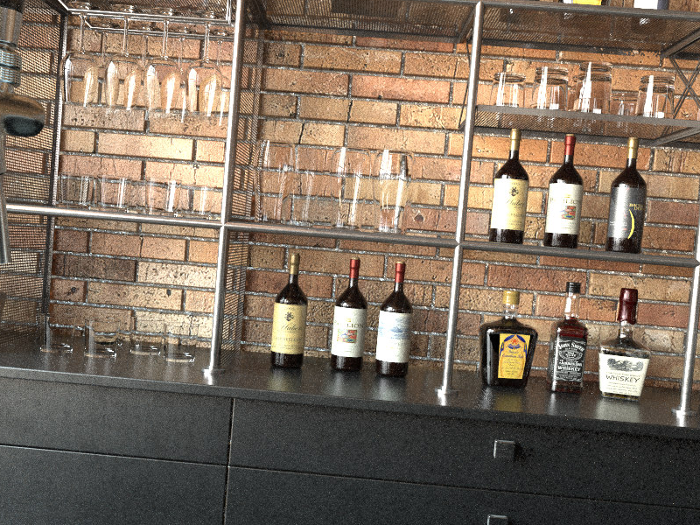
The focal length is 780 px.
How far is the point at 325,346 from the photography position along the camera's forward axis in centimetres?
222

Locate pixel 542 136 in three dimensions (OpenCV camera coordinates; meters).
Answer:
(0.54, -0.35, 2.19)

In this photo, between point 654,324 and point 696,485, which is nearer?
point 696,485

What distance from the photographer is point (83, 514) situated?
1.76 metres

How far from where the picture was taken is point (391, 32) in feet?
7.18

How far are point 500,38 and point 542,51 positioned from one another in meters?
0.13

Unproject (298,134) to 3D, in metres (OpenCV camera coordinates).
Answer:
(-0.15, -0.37, 2.21)

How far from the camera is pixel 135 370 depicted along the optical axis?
1.80m

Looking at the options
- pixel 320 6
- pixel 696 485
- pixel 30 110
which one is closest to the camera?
pixel 30 110

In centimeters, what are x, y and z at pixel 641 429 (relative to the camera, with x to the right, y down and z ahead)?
(63, 36, 170)

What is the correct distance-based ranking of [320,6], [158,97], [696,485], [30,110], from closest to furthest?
[30,110] < [696,485] < [158,97] < [320,6]

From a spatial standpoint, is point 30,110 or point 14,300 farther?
point 14,300

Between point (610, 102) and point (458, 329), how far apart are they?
0.73 meters

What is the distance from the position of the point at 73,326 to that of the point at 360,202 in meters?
0.80

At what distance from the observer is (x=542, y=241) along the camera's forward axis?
2224mm

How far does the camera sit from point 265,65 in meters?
2.22

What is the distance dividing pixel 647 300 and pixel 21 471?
1706 millimetres

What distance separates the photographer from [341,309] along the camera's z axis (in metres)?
2.02

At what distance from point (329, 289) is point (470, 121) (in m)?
0.66

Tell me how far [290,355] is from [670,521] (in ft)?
3.15

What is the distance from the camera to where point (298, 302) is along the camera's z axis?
1991 mm

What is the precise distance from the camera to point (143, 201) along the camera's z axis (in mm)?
2054
